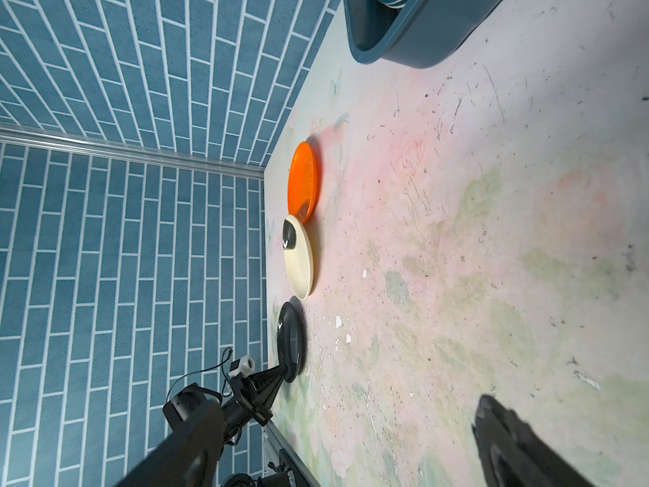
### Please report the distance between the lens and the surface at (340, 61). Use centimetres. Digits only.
42.8

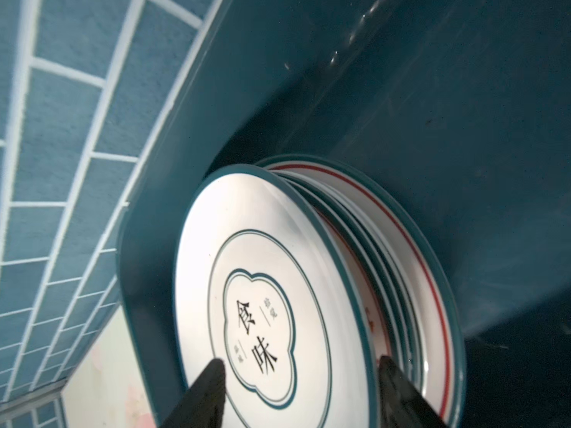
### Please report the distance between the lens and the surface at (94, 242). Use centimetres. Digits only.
31.1

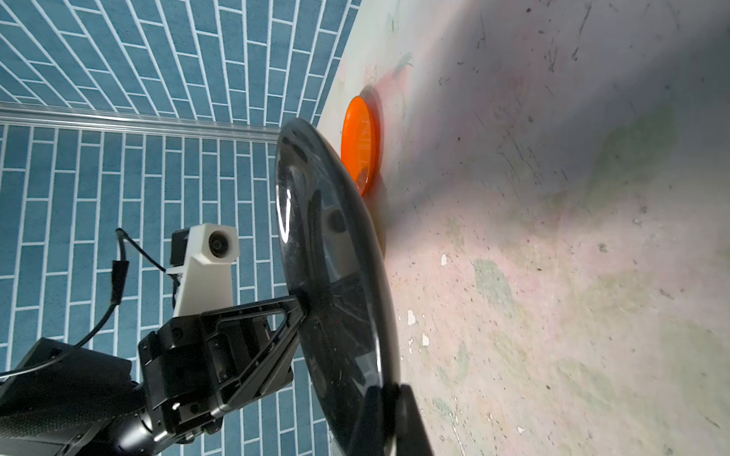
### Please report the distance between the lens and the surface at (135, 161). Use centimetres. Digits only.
77.3

